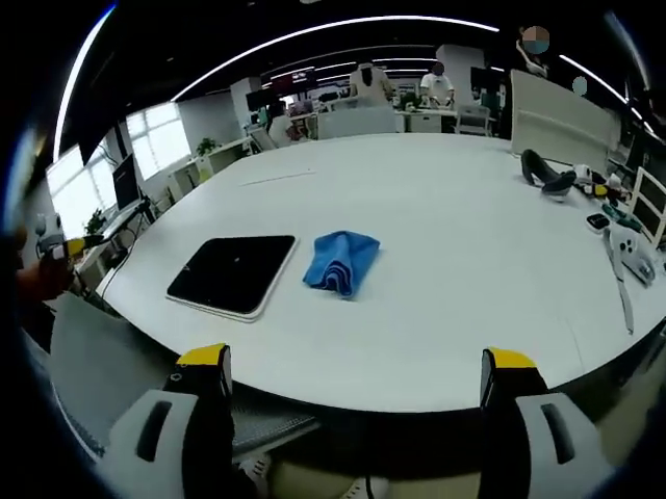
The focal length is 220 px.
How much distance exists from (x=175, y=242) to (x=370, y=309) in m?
0.527

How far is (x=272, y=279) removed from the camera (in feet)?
0.919

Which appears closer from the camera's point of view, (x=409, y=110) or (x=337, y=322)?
(x=337, y=322)

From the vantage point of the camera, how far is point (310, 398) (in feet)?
0.526

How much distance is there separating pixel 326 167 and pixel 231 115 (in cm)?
611.0

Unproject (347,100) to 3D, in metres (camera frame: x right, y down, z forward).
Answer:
(0.022, -1.438, 1.691)

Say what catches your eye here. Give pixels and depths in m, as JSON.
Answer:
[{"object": "table", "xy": [468, 270], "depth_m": 0.247}]

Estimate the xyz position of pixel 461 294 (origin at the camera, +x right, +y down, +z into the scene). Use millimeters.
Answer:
(133, 48, 222)

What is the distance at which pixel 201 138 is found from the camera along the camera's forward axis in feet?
13.025

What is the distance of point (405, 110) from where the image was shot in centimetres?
272.5

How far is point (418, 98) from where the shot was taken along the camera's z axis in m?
2.888

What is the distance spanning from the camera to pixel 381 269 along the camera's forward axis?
27.4 centimetres

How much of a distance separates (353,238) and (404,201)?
0.565 ft

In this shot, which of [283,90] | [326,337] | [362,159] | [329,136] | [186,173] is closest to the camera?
[326,337]

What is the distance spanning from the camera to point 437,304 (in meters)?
0.219

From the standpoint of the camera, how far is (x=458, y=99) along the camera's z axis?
325.3cm

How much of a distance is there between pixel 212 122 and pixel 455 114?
5473 millimetres

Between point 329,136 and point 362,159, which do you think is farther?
point 329,136
